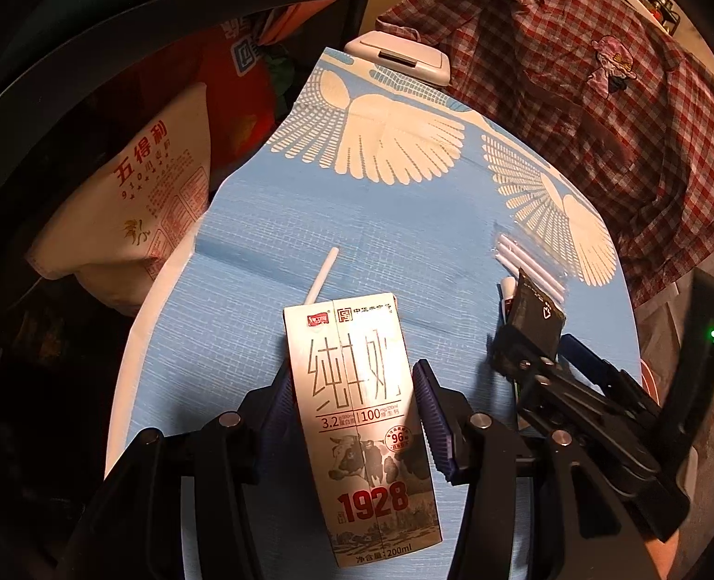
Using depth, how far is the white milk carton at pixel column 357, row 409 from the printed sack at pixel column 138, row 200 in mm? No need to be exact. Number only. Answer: 260
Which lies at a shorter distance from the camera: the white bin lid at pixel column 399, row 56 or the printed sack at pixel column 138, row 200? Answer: printed sack
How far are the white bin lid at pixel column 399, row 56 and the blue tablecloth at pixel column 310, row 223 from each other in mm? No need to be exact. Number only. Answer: 404
